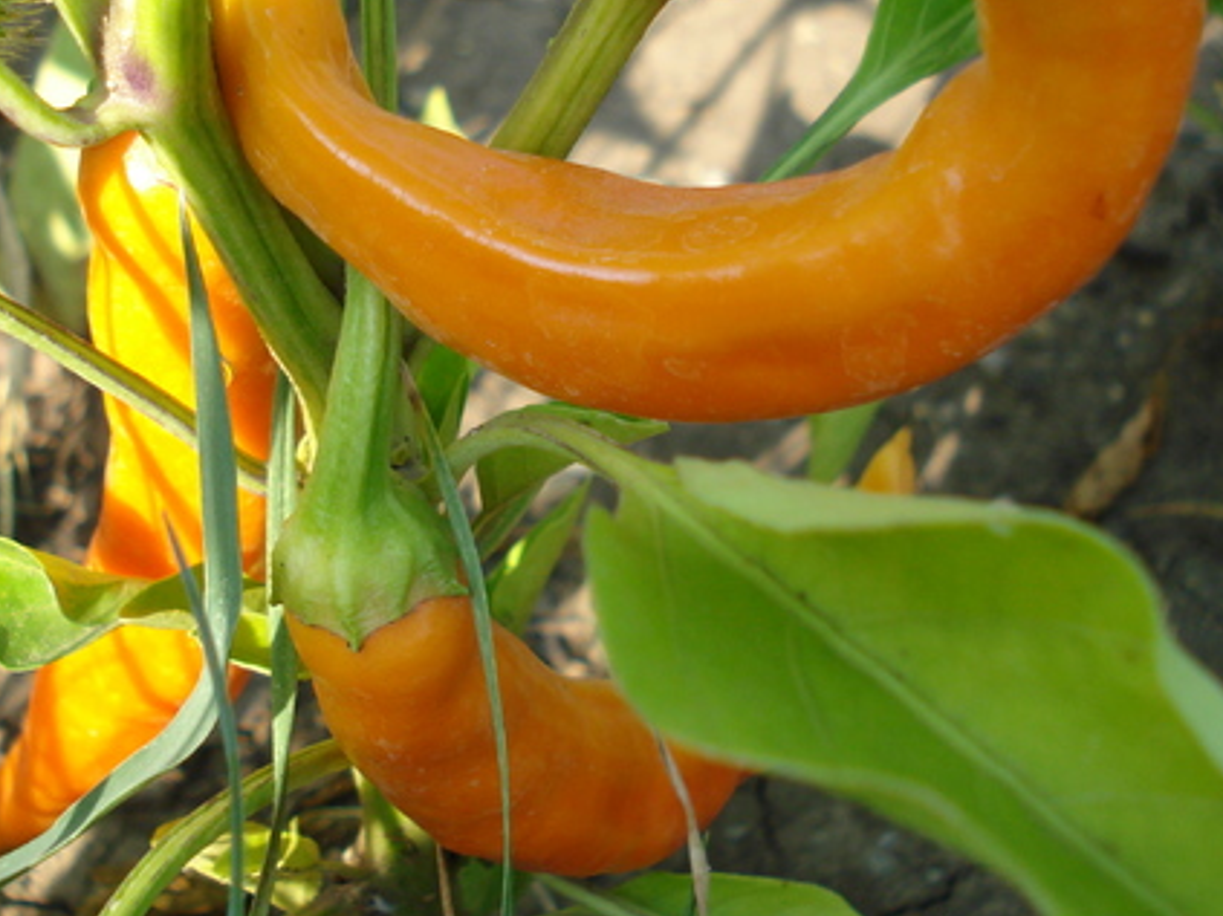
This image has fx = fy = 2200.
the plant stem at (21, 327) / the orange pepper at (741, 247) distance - 4.0 inches.
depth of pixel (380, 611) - 11.1 inches.
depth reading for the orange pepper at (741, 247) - 9.9 inches.
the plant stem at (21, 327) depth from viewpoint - 11.6 inches.
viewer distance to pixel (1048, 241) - 9.3 inches.
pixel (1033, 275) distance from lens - 9.4 inches.
